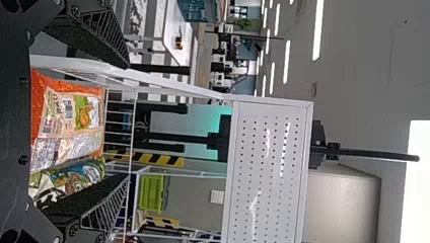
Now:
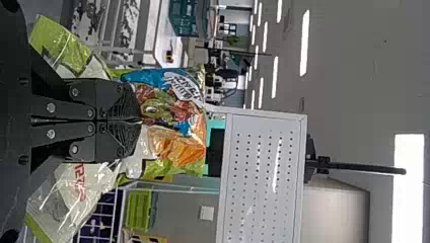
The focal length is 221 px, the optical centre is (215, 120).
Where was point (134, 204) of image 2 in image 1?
[147, 187]
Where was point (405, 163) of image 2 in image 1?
[420, 150]
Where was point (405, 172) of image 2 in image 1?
[418, 159]
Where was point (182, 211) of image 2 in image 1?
[193, 194]
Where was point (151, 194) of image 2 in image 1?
[163, 178]
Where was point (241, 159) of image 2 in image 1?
[247, 145]
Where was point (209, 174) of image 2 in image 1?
[218, 159]
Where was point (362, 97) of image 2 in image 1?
[377, 82]
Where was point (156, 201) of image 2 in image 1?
[168, 185]
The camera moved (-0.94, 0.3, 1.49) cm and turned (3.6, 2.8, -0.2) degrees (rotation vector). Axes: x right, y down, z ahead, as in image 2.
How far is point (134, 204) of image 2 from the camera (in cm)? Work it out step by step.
Match in image 1: (147, 187)
Lens distortion: small
Without the rotation = (147, 187) rotated by (-3.6, -2.8, 0.2) degrees = (133, 203)
Disparity in x = 133 − 134 = -1 px, too small to triangulate
Depth ≈ 183.6 cm
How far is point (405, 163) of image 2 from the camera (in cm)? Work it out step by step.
Match in image 1: (420, 150)
Lens distortion: small
Without the rotation = (420, 150) rotated by (-3.6, -2.8, 0.2) degrees = (403, 163)
Disparity in x = 403 − 405 = -2 px, too small to triangulate
Depth ≈ 169.4 cm
